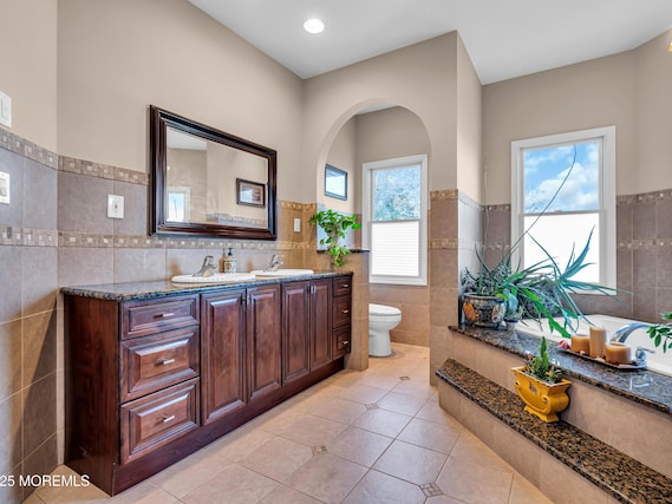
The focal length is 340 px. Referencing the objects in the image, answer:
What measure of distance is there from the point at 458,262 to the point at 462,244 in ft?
0.57

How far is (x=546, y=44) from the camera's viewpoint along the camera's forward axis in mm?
2696

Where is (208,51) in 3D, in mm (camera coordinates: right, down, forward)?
(-875, -1386, 2386)

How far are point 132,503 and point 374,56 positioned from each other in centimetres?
328

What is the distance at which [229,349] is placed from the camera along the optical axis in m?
1.91

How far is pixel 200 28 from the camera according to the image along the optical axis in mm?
2335

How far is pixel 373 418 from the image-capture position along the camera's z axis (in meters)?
2.11

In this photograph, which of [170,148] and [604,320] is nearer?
[170,148]

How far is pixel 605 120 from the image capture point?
112 inches

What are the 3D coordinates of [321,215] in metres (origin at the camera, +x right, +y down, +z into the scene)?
(-0.12, -0.33, 3.06)

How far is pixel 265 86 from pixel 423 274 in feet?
7.86

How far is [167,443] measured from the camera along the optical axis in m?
1.62

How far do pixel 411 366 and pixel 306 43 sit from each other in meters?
2.87

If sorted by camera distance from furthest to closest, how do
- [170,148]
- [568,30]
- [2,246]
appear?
[568,30] → [170,148] → [2,246]

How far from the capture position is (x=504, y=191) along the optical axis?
3.29 meters

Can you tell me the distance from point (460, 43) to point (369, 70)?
753 mm

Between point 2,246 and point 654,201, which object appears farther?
point 654,201

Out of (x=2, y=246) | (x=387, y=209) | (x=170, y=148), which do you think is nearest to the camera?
(x=2, y=246)

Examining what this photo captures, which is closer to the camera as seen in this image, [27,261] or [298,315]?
[27,261]

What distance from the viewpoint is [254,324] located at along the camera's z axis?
2.06 meters

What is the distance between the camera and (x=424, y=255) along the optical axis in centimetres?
370

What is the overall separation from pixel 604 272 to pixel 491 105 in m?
1.88

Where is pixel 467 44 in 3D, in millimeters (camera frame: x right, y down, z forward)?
(1065, -1682, 2710)
